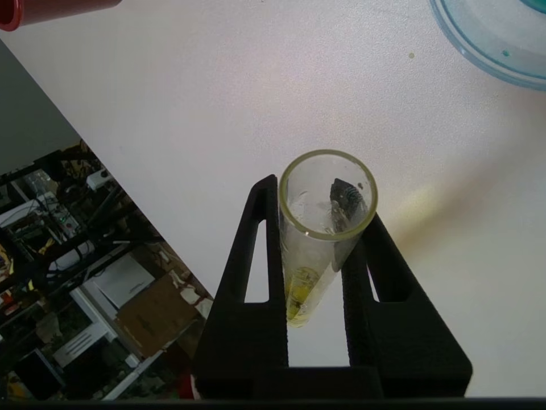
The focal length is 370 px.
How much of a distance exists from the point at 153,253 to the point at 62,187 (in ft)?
2.522

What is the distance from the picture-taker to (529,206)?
0.165 metres

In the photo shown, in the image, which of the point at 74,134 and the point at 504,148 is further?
the point at 74,134

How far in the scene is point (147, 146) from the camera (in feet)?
1.166

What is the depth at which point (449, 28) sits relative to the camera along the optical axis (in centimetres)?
11.4

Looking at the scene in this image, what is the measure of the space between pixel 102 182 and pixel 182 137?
2.281m

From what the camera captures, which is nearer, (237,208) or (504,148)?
(504,148)

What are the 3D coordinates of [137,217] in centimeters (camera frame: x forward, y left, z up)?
(246.5, 90.6, -8.6)

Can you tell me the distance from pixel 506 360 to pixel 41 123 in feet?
2.685

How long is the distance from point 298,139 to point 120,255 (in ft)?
8.245

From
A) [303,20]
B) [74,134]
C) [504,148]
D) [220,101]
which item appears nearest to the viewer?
[504,148]

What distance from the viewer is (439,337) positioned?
0.237 ft

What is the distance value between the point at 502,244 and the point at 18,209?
2.919m

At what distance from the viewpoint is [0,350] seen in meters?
2.197

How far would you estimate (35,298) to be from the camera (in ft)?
5.895

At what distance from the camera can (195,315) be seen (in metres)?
2.492

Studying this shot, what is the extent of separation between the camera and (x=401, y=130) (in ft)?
0.608

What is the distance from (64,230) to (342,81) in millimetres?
2760

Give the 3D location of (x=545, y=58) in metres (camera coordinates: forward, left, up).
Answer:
(0.114, -0.087, 0.047)

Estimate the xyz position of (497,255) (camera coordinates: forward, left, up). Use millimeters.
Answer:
(187, -116, -26)

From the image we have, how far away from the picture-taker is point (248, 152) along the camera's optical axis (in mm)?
269

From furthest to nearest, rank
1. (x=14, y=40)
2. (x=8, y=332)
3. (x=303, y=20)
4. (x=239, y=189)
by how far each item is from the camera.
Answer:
(x=8, y=332) > (x=14, y=40) > (x=239, y=189) > (x=303, y=20)

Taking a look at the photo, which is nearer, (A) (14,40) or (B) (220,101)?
(B) (220,101)
